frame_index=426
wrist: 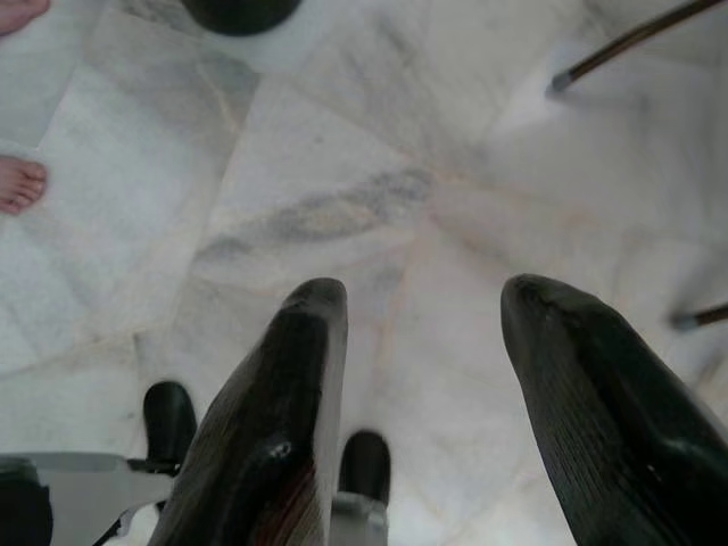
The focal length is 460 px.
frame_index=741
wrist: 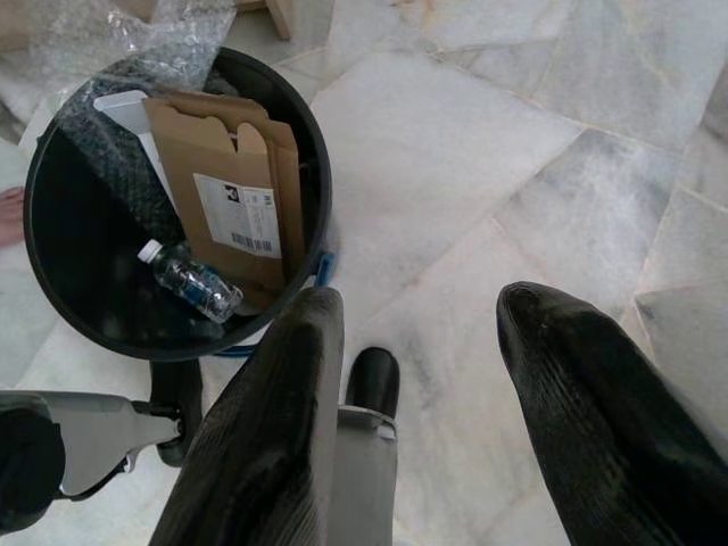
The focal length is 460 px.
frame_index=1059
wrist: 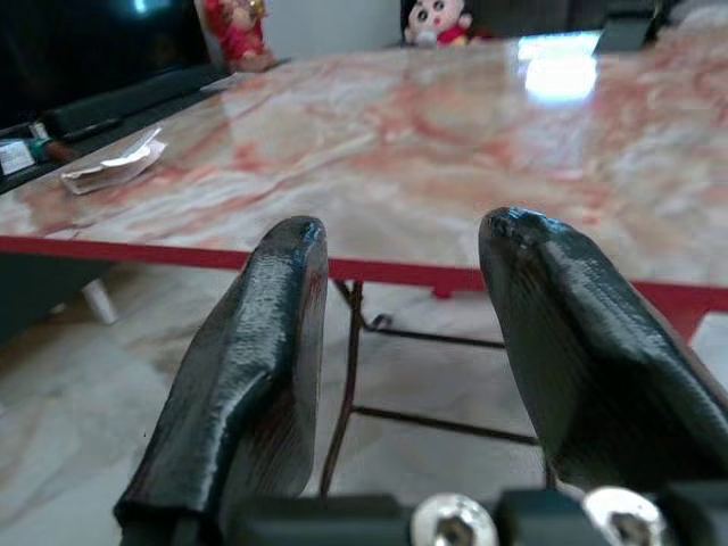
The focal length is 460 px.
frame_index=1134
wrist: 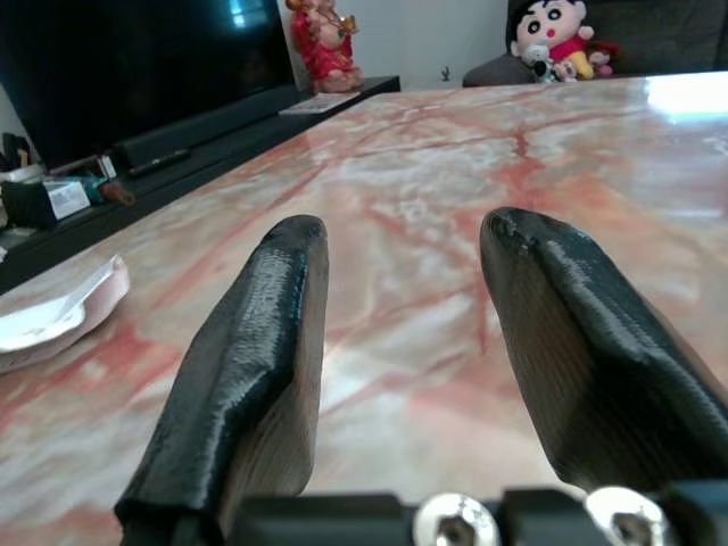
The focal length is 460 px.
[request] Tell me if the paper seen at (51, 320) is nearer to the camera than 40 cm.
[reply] Yes
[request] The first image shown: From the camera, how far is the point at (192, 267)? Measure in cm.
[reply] 71.4 cm
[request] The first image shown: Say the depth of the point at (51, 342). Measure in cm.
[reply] 70.8 cm
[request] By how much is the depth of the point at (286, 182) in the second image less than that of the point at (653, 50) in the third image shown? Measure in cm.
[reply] 26.0 cm
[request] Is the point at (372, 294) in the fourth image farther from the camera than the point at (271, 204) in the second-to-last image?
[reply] No
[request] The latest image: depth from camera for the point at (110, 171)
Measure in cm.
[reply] 125.4 cm
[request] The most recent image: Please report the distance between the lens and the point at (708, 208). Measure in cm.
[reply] 33.0 cm
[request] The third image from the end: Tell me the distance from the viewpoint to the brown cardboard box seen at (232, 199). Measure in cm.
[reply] 48.8 cm
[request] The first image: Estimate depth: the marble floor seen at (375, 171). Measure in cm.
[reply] 72.2 cm
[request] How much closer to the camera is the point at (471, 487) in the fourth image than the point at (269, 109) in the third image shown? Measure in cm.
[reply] 50.3 cm
